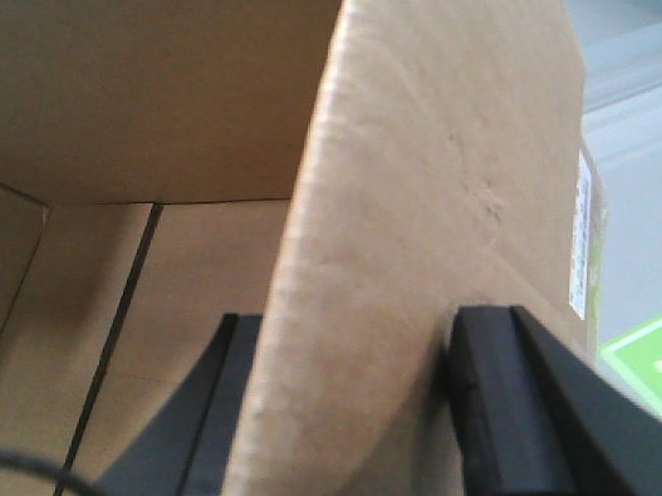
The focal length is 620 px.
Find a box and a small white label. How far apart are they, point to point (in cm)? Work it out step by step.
Box: at (162, 48), depth ≈ 24.7 cm
Small white label: at (579, 274), depth ≈ 21.6 cm
Offset across the image ≈ 17.7 cm
Depth offset = 24.7 - 21.6 = 3.1 cm
Straight-line distance = √(offset across the image² + depth offset²) = √(17.7² + 3.1²) = 18.0 cm
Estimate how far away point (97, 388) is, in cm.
37.6
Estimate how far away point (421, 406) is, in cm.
10.2
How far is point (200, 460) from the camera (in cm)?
7.2
